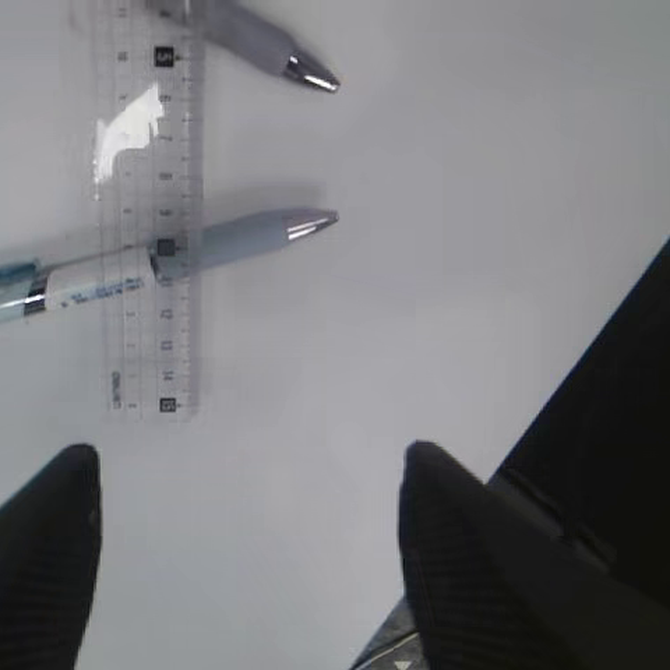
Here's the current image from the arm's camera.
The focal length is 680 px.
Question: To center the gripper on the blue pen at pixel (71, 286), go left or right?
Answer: Left

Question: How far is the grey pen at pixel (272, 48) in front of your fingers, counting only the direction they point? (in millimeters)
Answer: About 90 mm

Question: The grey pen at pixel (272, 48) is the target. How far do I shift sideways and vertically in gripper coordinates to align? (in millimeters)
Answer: 6 mm to the right, 73 mm up

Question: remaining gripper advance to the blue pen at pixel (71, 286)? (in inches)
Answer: About 3.4 in

